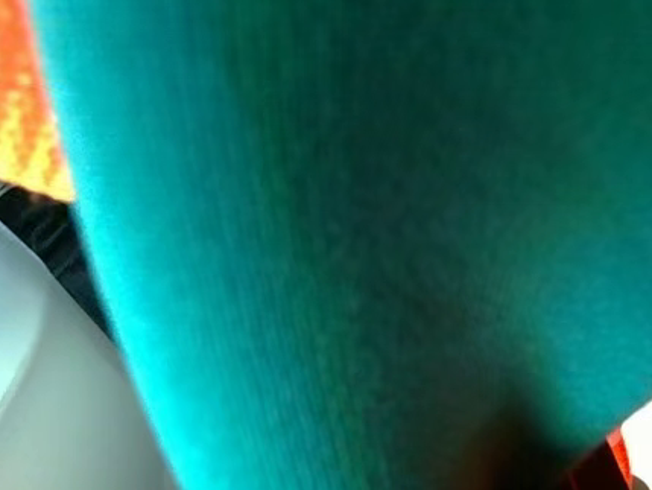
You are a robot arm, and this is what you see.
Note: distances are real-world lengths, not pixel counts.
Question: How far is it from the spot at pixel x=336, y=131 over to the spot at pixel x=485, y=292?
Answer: Estimated: 2.3 centimetres.

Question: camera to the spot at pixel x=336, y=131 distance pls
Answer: 4.9 centimetres or so.

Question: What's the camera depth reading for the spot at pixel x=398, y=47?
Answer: I'd estimate 4.9 centimetres.

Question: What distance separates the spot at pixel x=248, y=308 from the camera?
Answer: It's roughly 5.0 centimetres from the lens.

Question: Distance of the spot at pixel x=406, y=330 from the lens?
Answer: I'd estimate 5.6 centimetres.

